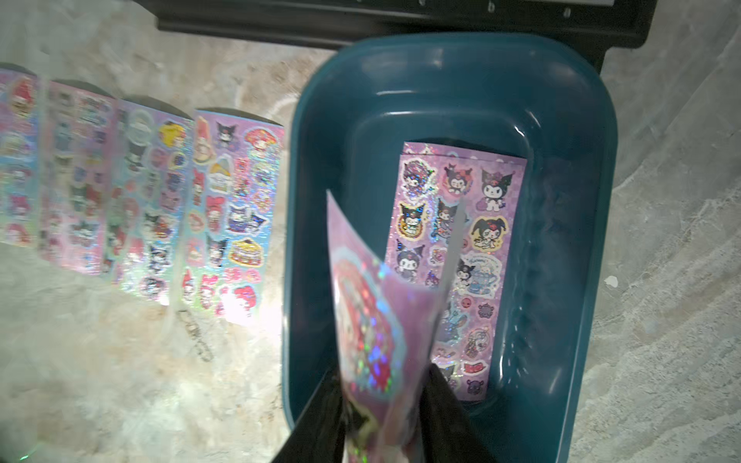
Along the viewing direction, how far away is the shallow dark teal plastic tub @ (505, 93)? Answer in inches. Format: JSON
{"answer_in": 7}

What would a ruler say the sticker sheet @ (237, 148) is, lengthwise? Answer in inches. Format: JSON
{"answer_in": 7}

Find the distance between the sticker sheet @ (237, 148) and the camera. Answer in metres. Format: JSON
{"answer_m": 0.23}

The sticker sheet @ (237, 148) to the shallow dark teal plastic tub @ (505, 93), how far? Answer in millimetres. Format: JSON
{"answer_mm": 212}

